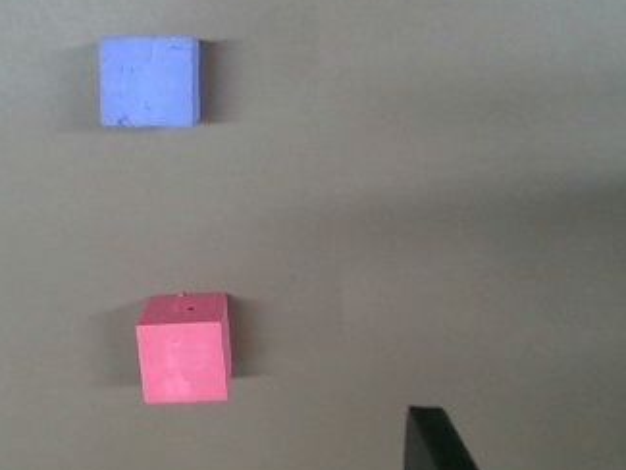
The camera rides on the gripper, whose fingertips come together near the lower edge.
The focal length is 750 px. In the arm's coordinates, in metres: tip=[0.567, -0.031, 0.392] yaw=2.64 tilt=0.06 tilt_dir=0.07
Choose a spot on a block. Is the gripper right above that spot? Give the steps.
Block: pixel (182, 330)
Going straight down, the gripper lands at: (245, 186)
Gap right in the picture ≈ -0.044 m
Gap up in the picture ≈ -0.093 m
Picture right, in the arm's axes = (cos(yaw), sin(yaw)) = (cos(2.64), sin(2.64)) = (-0.877, 0.481)
Picture up, in the arm's axes = (-sin(yaw), cos(yaw)) = (-0.481, -0.877)
Move = gap right · picture right + gap up · picture up = -0.044 · (-0.877, 0.481) + (-0.093) · (-0.481, -0.877) = (0.083, 0.060) m
New position = tip + move = (0.567, -0.031) + (0.083, 0.060) = (0.650, 0.029) m
Length of the move = √(0.083² + 0.060²) = 0.102 m
Lined up (within 0.02 m)? 0.102 ≥ 0.02, so no
